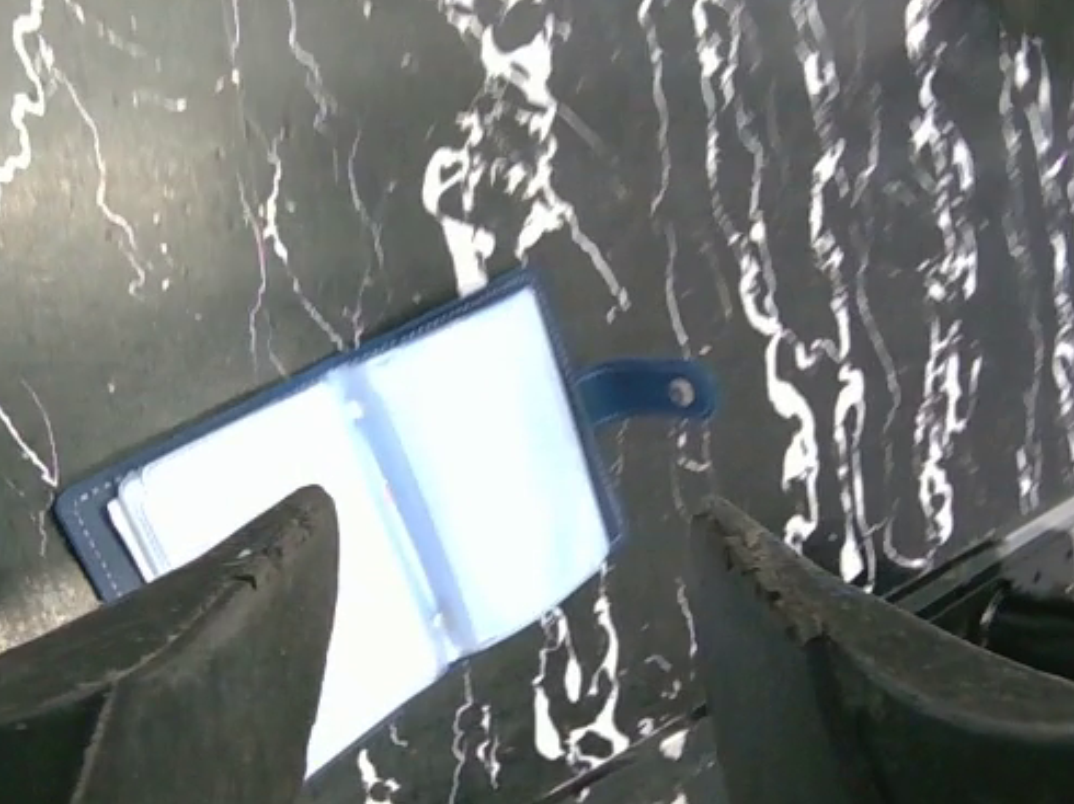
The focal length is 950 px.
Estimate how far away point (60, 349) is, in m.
0.226
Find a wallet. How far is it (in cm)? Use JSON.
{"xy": [435, 426], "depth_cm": 27.3}
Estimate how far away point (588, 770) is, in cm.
33.2
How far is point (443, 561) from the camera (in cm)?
27.8
